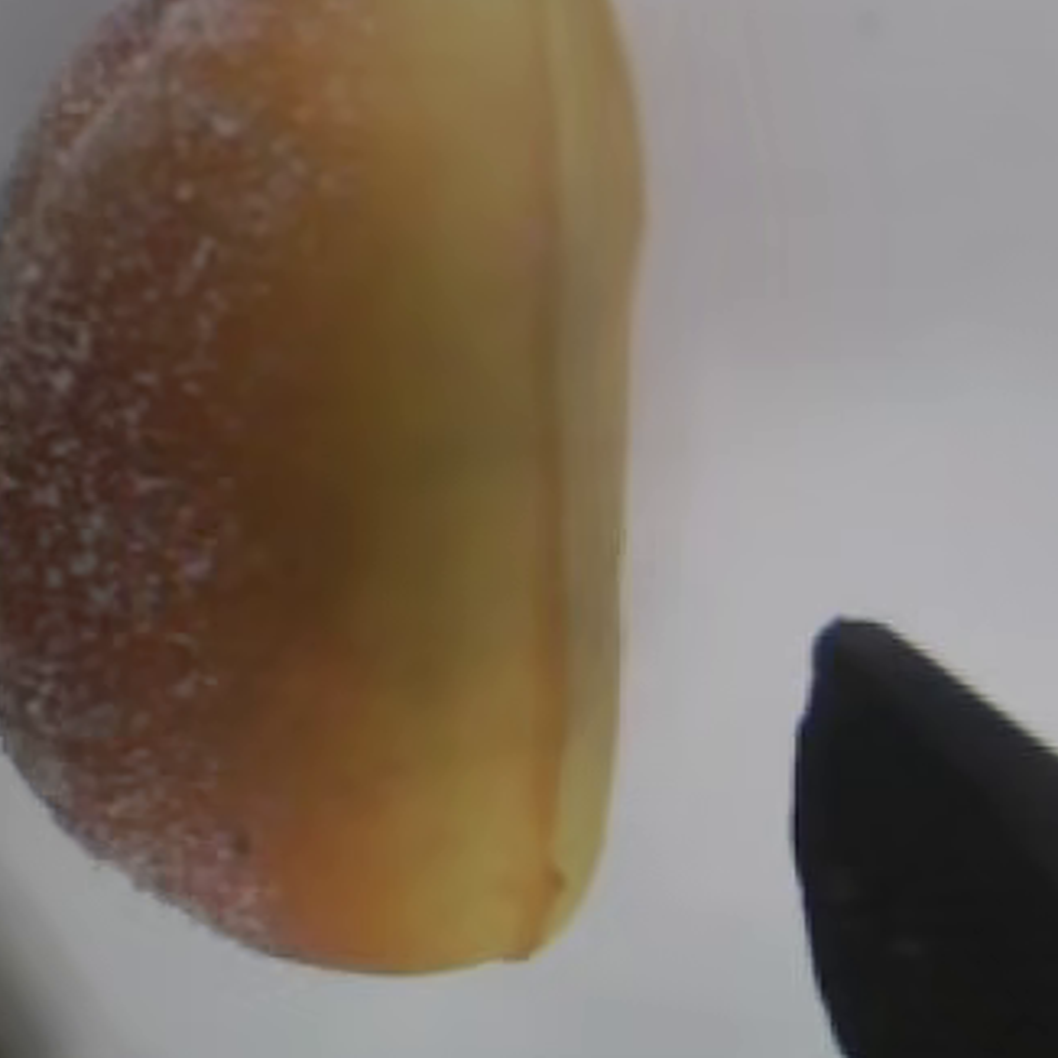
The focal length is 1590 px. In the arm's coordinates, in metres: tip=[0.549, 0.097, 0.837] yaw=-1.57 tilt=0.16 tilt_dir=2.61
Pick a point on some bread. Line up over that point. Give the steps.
Bread: at (306, 391)
Spot straight below the gripper: (362, 656)
Offset right in the picture: about -0.005 m
Offset up in the picture: about 0.023 m
Picture right, in the arm's axes = (cos(yaw), sin(yaw)) = (cos(-1.57), sin(-1.57)) = (0.001, -1.000)
Picture up, in the arm's axes = (-sin(yaw), cos(yaw)) = (1.000, 0.001)
Move = offset right * picture right + offset up * picture up = -0.005 * (0.001, -1.000) + 0.023 * (1.000, 0.001) = (0.023, 0.005) m
New position = tip + move = (0.549, 0.097) + (0.023, 0.005) = (0.572, 0.102) m
Length of the move = sqrt(0.023^2 + 0.005^2) = 0.024 m
Lined up already (within 0.02 m)? 0.024 >= 0.02, so no
